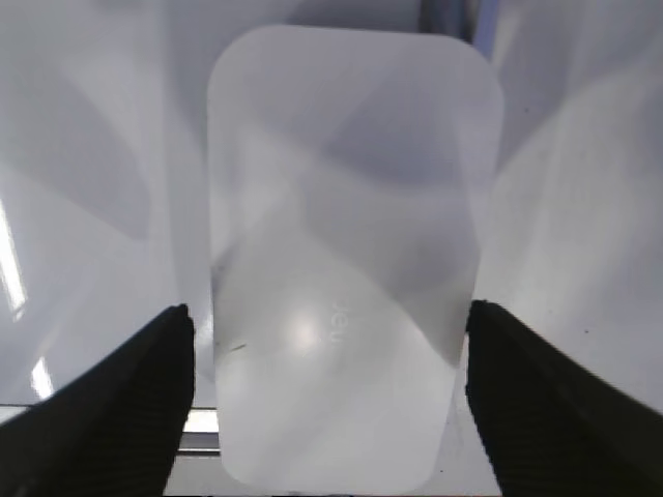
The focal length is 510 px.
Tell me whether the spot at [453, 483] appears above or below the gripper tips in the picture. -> In the picture, the spot at [453, 483] is below the gripper tips.
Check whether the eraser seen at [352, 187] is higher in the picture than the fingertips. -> Yes.
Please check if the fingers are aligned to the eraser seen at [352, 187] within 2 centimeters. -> no
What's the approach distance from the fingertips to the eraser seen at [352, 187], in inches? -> Close to 0.2 inches.
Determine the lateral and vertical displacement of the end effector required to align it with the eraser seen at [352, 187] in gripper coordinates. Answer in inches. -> The gripper should go 0.2 inches to the right and 1.4 inches up.
